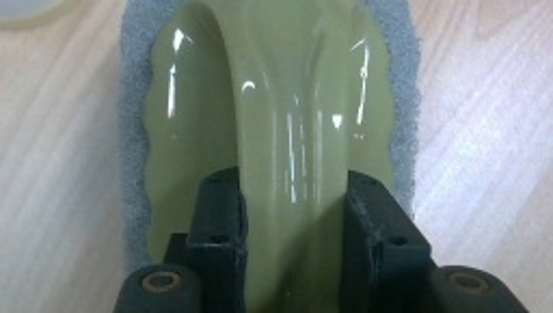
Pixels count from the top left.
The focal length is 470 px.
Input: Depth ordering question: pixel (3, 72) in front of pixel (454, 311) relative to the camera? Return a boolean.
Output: false
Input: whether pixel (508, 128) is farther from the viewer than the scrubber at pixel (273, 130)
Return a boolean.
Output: true
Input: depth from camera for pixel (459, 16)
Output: approx. 7.3 inches
